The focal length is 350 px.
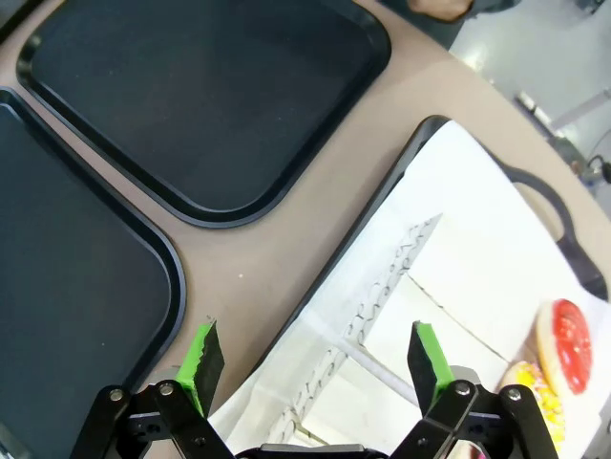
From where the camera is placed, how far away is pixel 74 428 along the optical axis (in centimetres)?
21.2

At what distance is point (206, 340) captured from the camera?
0.119m

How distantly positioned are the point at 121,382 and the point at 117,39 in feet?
1.029

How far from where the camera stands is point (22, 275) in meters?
0.226

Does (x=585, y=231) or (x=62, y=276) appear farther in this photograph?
(x=585, y=231)

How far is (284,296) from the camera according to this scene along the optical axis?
260 mm

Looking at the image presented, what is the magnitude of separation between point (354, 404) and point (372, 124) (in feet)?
0.741

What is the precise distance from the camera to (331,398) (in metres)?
0.196

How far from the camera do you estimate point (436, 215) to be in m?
0.263

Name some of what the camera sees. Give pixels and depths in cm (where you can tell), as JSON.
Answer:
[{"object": "white paper", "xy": [458, 257], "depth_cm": 25.4}, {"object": "yellow donut", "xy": [528, 382]}, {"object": "paper-lined tray", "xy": [347, 240], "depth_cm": 25.7}, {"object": "red-glazed donut", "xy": [565, 347], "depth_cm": 23.7}]

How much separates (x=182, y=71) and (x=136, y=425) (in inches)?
11.20

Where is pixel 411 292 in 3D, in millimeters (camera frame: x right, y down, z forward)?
(73, 38, 229)

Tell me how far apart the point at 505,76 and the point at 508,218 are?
3.858 ft

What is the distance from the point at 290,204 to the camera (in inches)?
10.65

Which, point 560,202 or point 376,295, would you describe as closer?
point 376,295

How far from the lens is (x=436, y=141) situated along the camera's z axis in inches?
10.93

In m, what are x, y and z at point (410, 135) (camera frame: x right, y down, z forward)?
(0.095, -0.092, 0.296)
